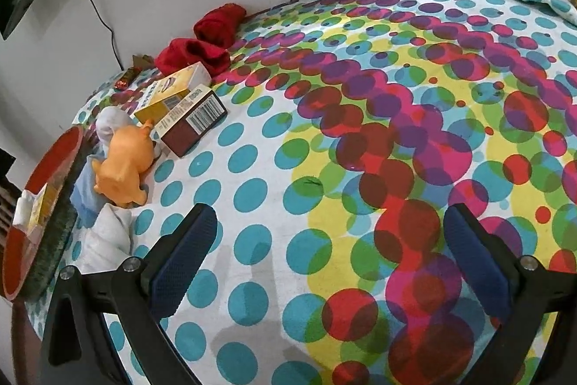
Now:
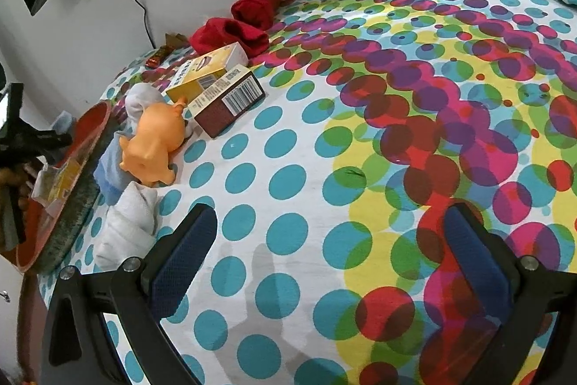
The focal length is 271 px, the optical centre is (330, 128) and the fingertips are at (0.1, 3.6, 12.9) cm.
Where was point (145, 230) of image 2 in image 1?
[122, 249]
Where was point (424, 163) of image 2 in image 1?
[379, 168]
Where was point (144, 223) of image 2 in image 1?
[121, 243]
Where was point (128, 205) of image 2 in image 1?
[104, 226]
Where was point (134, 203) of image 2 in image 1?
[110, 225]
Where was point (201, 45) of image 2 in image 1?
[165, 66]
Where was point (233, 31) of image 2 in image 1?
[195, 51]
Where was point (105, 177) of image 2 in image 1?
[81, 201]
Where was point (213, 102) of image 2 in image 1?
[178, 122]
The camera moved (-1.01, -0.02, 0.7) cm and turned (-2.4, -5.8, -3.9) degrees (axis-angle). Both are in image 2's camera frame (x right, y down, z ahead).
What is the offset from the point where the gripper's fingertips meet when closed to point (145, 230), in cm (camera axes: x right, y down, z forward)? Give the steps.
Match in image 1: (122, 249)
Lens distortion: too large to triangulate
Estimated depth: about 14.9 cm
Right of the camera: about -13.2 cm
Down from the camera: about 7.2 cm
From the fingertips = (right, down, depth) - fingertips = (-13.2, 7.2, 14.9) - (0.1, 3.6, 12.9) = (-13.3, 3.6, 2.0) cm
Between the fingers? no
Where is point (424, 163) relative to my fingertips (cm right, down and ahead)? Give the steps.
Match in image 1: (379, 168)
Lens distortion: too large to triangulate
Estimated depth: about 13.9 cm
Right of the camera: about 5.1 cm
Down from the camera: about 1.9 cm
From the fingertips = (right, down, depth) - fingertips = (5.1, 1.9, 13.9) - (0.1, 3.6, 12.9) = (5.0, -1.7, 1.0) cm
Between the fingers? maybe
